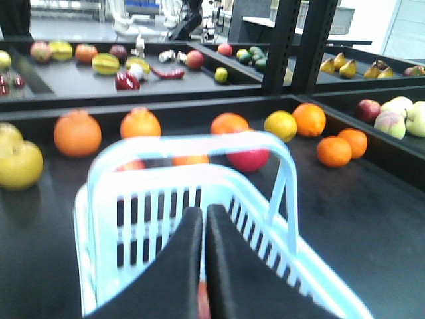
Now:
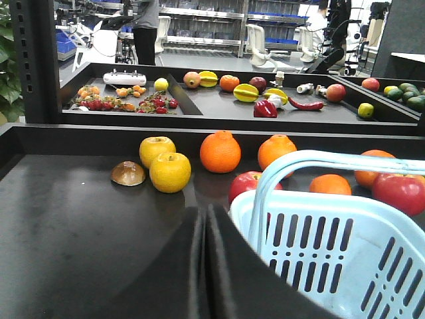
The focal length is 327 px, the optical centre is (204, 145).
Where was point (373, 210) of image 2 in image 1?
[216, 176]
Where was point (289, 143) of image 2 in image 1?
[150, 117]
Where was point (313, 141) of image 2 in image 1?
[174, 111]
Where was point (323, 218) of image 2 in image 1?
[175, 191]
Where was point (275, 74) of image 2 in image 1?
[135, 44]
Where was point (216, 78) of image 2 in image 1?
[70, 50]
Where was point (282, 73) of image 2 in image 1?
[142, 42]
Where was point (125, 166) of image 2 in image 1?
out of view
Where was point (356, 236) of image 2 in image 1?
[205, 201]
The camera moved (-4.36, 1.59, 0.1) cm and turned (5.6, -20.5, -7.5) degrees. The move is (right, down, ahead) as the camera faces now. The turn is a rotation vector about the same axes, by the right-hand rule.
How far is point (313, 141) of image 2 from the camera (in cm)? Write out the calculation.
Match in image 1: (174, 111)
Lens distortion: small
With the camera's turn undone = (174, 111) rotated by (-5.6, 20.5, 7.5) degrees = (296, 147)
Parallax in x = 296 - 313 = -17 px
Pixels from centre = 296 - 204 = 92 px
Depth = (focal length × move right - pixels from centre × move ahead) / parallax = (327 × (-4.36) - 92 × 0.1) / (-17) = (-1425.72 - 9.2) / (-17) = -1434.92 / (-17) = 84.4 cm
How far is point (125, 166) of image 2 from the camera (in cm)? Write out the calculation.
Match in image 1: out of view, so can't triangulate
Estimated depth ≈ 70.1 cm
